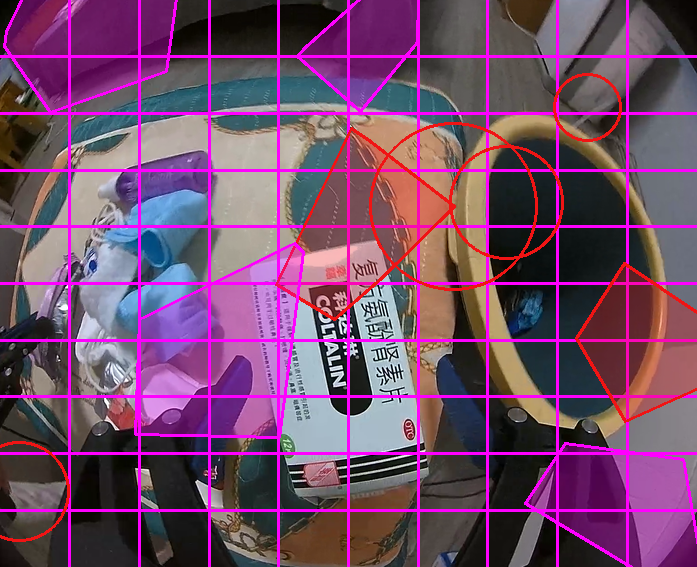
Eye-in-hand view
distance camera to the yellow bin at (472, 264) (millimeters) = 130
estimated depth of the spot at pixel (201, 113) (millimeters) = 183
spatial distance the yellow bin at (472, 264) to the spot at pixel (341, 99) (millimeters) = 153
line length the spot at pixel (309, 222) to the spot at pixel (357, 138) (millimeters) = 71
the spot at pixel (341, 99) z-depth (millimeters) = 177
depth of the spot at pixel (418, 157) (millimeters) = 173
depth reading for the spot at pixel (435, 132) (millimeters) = 178
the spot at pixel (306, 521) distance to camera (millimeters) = 122
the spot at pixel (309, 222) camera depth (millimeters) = 164
